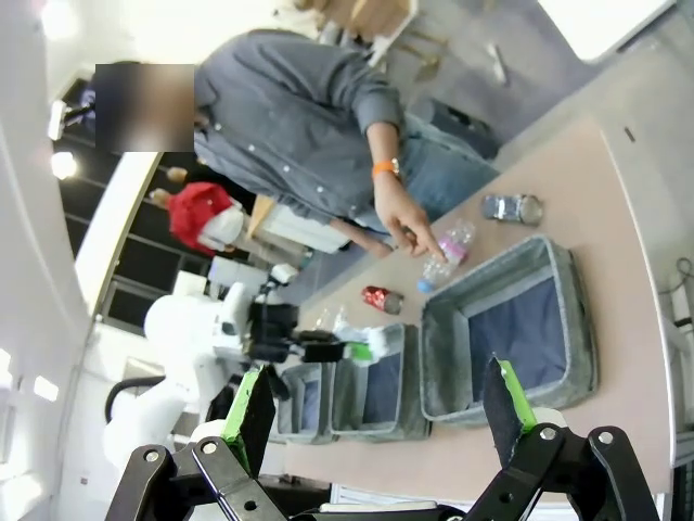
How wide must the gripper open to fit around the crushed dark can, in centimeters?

Around 4.7 cm, I'd say.

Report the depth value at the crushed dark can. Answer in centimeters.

Roughly 62.7 cm.

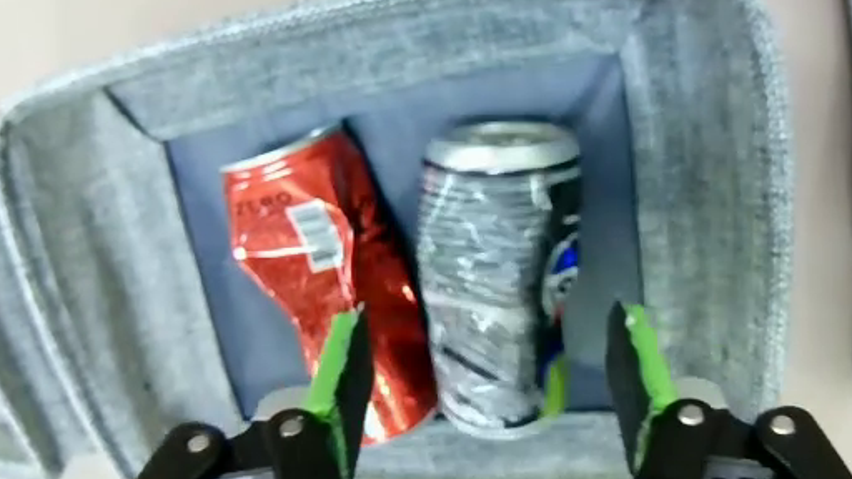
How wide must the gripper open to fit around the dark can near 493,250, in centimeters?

Around 5.1 cm, I'd say.

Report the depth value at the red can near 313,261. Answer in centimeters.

Roughly 22.1 cm.

